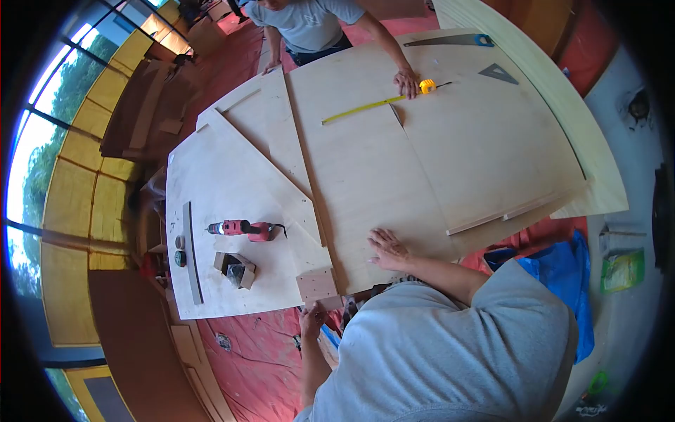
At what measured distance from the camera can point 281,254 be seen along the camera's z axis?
855mm

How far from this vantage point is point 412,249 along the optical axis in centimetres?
72.7

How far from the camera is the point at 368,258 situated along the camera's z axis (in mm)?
766

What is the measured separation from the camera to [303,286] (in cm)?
77.8

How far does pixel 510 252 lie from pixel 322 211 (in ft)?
4.390

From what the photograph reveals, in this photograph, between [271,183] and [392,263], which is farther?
[271,183]

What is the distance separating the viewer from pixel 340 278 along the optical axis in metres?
0.784

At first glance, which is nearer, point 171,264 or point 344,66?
point 344,66

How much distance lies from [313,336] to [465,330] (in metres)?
0.571

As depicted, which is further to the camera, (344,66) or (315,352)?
(344,66)

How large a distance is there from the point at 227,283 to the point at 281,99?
961 mm

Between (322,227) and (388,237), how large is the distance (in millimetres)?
257

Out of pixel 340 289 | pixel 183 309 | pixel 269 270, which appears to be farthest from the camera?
pixel 183 309

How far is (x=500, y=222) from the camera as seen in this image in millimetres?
631

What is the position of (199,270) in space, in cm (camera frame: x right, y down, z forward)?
(-75.7, 28.5, 98.1)

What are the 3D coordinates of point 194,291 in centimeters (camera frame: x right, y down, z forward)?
(-79.5, 40.7, 95.2)

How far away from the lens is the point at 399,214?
2.538 feet

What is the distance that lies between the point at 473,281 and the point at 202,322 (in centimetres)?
239.6

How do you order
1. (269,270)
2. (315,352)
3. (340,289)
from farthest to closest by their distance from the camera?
(269,270)
(340,289)
(315,352)

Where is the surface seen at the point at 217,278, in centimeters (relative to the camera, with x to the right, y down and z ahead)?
(-62.0, 31.0, 94.9)

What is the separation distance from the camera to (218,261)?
850mm

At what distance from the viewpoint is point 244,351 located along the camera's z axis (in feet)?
5.466

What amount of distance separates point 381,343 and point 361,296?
1.737 feet
